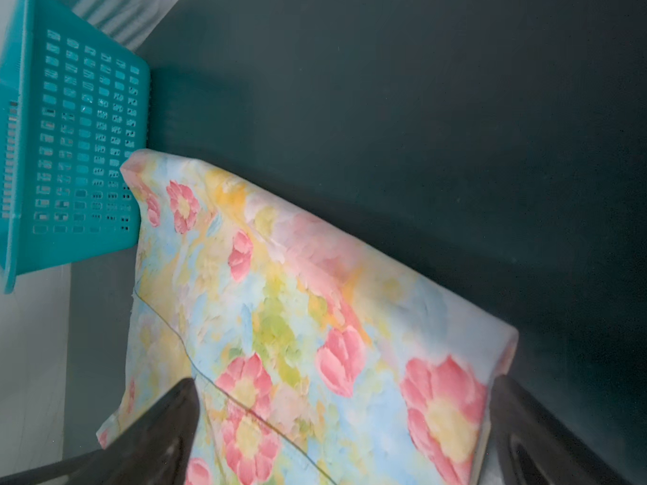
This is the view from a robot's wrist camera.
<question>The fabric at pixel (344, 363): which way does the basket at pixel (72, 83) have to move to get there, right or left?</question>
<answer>Right</answer>
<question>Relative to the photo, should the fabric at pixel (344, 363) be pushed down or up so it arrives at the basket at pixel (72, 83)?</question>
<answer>Up</answer>
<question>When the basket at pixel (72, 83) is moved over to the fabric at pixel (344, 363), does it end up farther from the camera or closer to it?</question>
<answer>Closer</answer>
